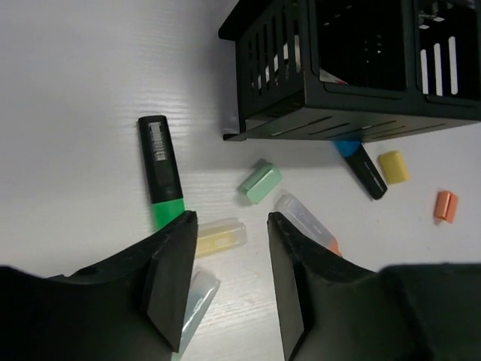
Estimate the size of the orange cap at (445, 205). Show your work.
True size ≈ 4.1 cm
Endpoints: (442, 220), (449, 191)
Apparent size = √((449 - 442)² + (220 - 191)²) = 30 px
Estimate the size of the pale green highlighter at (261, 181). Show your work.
True size ≈ 4.0 cm
Endpoints: (246, 196), (276, 168)
Apparent size = √((276 - 246)² + (196 - 168)²) = 41 px
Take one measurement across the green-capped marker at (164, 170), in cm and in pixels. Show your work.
True size ≈ 2.6 cm
Endpoints: (145, 174), (177, 168)
Apparent size = √((177 - 145)² + (174 - 168)²) = 33 px
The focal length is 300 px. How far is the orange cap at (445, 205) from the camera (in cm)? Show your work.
Distance from the camera = focal length × true size / apparent size = 300 × 4.1 / 30 = 41.0 cm
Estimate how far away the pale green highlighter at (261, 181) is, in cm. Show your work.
Distance from the camera = focal length × true size / apparent size = 300 × 4.0 / 41 = 29.3 cm
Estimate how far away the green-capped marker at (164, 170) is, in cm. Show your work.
Distance from the camera = focal length × true size / apparent size = 300 × 2.6 / 33 = 23.6 cm
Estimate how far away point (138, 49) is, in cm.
24.7
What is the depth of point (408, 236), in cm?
38.7
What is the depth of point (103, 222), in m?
0.23
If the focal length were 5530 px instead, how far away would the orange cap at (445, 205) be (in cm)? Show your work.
Distance from the camera = focal length × true size / apparent size = 5530 × 4.1 / 30 = 755.8 cm
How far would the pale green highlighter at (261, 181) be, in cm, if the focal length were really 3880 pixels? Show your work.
Distance from the camera = focal length × true size / apparent size = 3880 × 4.0 / 41 = 378.5 cm
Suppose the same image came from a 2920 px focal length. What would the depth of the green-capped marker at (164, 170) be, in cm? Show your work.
Distance from the camera = focal length × true size / apparent size = 2920 × 2.6 / 33 = 230.1 cm
